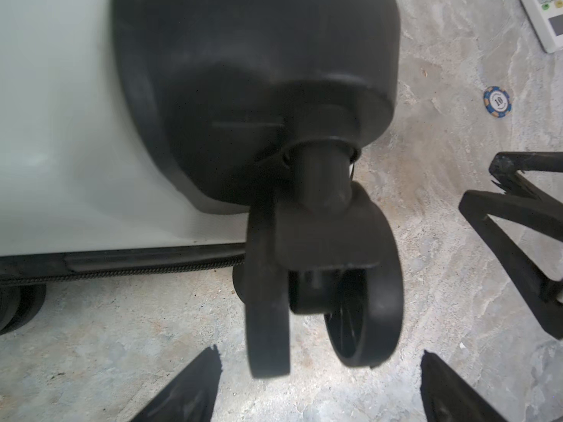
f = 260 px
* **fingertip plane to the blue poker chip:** 31 centimeters
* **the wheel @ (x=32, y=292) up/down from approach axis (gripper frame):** 6 centimeters down
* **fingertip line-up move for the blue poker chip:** 24 centimeters right, 6 centimeters up
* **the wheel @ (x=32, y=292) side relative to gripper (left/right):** left
